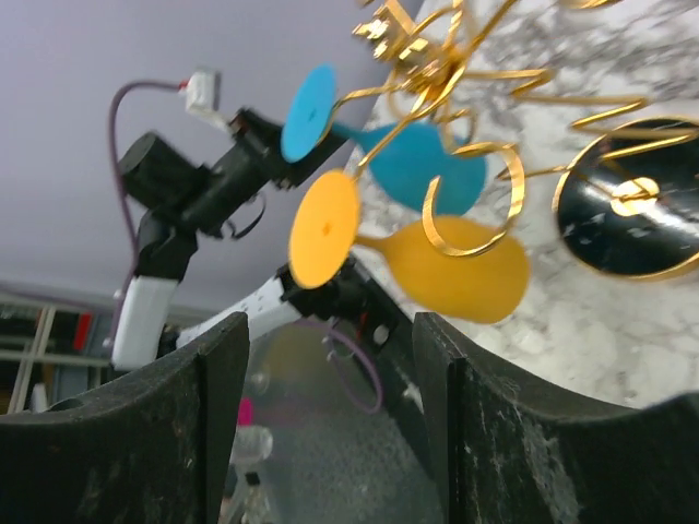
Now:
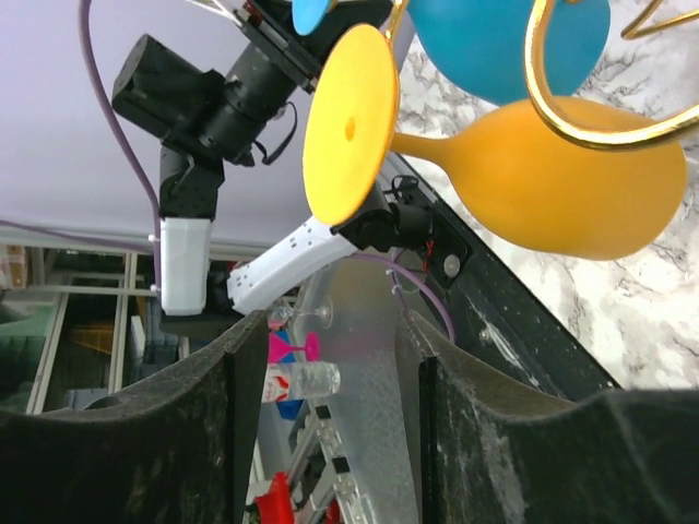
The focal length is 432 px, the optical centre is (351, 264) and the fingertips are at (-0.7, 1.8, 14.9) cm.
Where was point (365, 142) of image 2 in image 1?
[336, 238]
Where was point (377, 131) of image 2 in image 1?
[346, 233]
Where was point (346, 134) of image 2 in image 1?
[323, 232]
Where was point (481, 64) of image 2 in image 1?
[407, 184]
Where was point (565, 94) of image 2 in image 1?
[457, 215]
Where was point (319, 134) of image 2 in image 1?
[303, 229]
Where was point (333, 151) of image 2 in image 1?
[313, 240]
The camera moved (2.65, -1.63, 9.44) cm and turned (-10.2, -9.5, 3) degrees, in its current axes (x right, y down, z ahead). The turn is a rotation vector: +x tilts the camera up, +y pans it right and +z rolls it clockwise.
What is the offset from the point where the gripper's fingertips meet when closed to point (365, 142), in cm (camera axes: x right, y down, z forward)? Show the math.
Match in image 1: (336, 238)
Lens distortion: small
Corrected for the turn = (336, 238) rotated by (10.2, 9.5, -3) degrees = (405, 157)
Disparity in x = 405 - 365 = 40 px
Pixels from centre = 405 - 351 = 54 px
Depth = (focal length * move right - pixels from centre * move ahead) / disparity = (432 * 2.65 - 54 * 9.44) / 40 = (1144.8 - 509.76) / 40 = 635.04 / 40 = 15.9 cm
Right of the camera = (x - centre x) * depth / focal length = (365 - 351) * 15.9 / 432 = 0.5 cm
Down from the camera = (y - centre y) * depth / focal length = (142 - 264) * 15.9 / 432 = -4.5 cm
Offset = (right, down, depth) - fingertips = (0.5, -4.5, 15.9) - (-0.7, 1.8, 14.9) = (1.2, -6.3, 1.0) cm
Between the fingers? no
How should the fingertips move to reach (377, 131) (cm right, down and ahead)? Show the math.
Match in image 1: (346, 233)
Lens distortion: small
Corrected for the turn = (346, 233) rotated by (10.2, 9.5, -3) degrees = (415, 151)
Disparity in x = 415 - 377 = 38 px
Pixels from centre = 415 - 351 = 64 px
Depth = (focal length * move right - pixels from centre * move ahead) / disparity = (432 * 2.65 - 64 * 9.44) / 38 = (1144.8 - 604.16) / 38 = 540.64 / 38 = 14.2 cm
Right of the camera = (x - centre x) * depth / focal length = (377 - 351) * 14.2 / 432 = 0.9 cm
Down from the camera = (y - centre y) * depth / focal length = (131 - 264) * 14.2 / 432 = -4.4 cm
Offset = (right, down, depth) - fingertips = (0.9, -4.4, 14.2) - (-0.7, 1.8, 14.9) = (1.6, -6.2, -0.7) cm
Between the fingers? no
